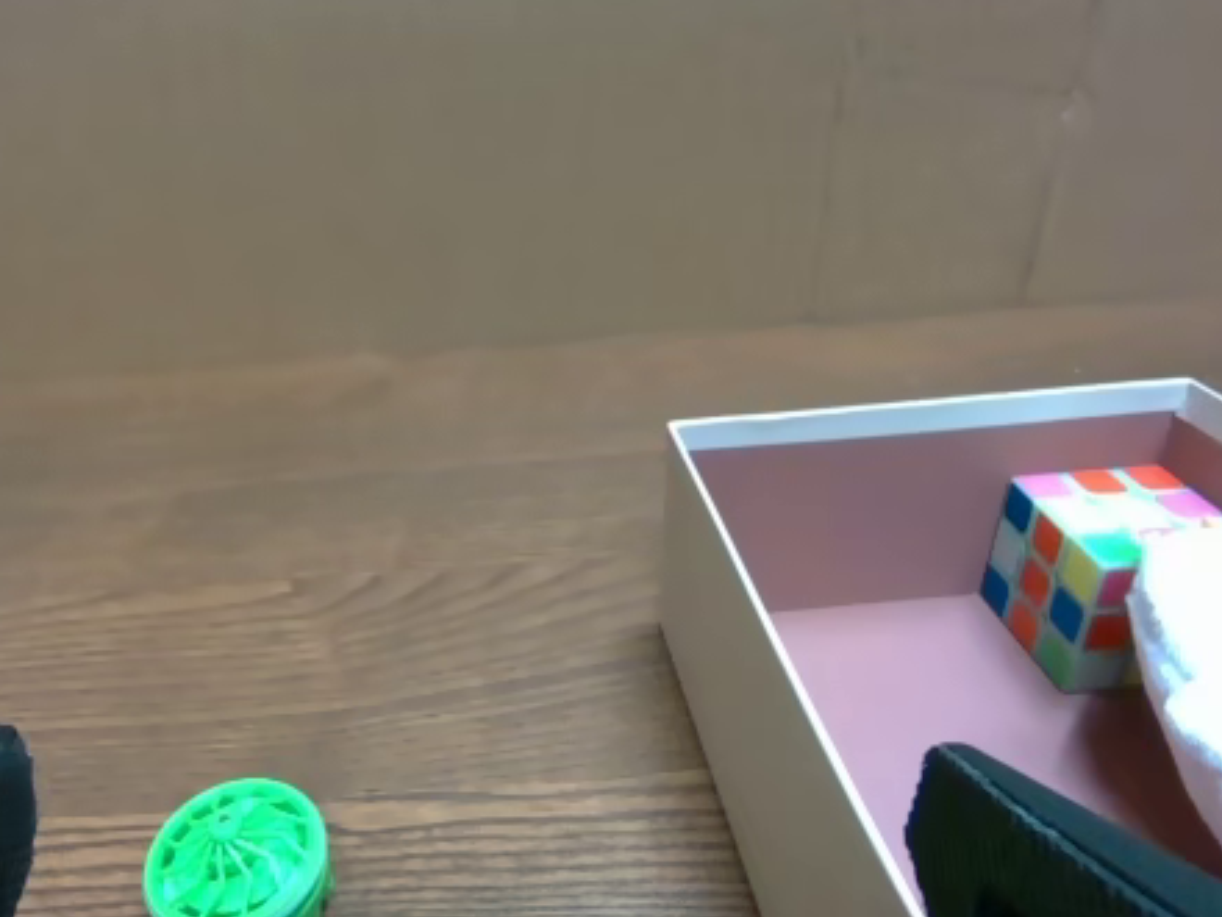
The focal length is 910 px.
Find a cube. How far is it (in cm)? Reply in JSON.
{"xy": [1078, 562], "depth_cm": 30.0}
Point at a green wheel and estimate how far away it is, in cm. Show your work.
Position in the image: (240, 862)
Opposite edges: (145, 864), (329, 864)
Apparent size = 329 − 145 = 184 px
True size ≈ 5.3 cm
Depth = focal length × true size ÷ apparent size = 910 × 5.3 ÷ 184 = 26.2 cm
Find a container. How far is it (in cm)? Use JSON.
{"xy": [809, 729], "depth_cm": 19.9}
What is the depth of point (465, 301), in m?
0.594
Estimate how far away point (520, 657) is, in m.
0.350
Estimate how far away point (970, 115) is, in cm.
54.5
